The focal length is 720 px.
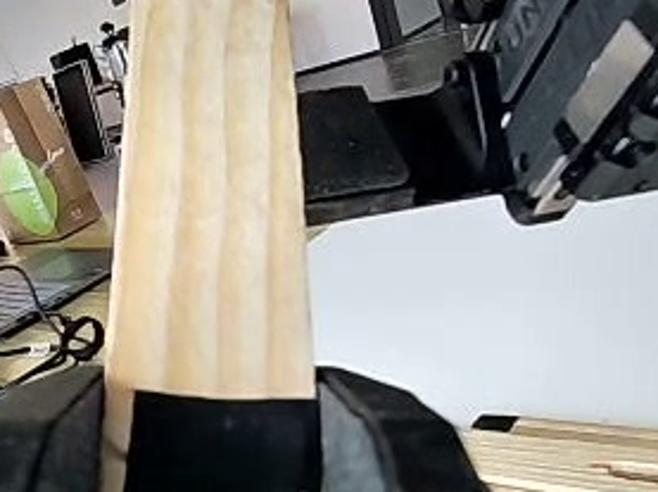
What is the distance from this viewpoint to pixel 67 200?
4.212ft

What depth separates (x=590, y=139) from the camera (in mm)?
170

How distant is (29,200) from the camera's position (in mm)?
1270

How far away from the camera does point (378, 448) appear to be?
73mm

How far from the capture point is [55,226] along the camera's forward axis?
49.87 inches

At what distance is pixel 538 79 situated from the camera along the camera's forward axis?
0.18m

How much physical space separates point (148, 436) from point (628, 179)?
130 millimetres

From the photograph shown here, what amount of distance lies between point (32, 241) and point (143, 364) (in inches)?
53.24

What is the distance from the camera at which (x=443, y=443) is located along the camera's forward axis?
0.07m

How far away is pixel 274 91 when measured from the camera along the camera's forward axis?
12.6 cm

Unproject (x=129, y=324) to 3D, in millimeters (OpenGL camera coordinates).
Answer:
(-29, -11, -101)

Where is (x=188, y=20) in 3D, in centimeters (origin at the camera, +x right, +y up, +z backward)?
(-2.5, 3.9, -13.1)

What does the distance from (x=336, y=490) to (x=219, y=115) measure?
6.6cm

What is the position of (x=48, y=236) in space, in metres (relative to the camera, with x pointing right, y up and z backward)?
(-0.515, 0.023, -1.286)

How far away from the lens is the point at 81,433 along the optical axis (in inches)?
3.19
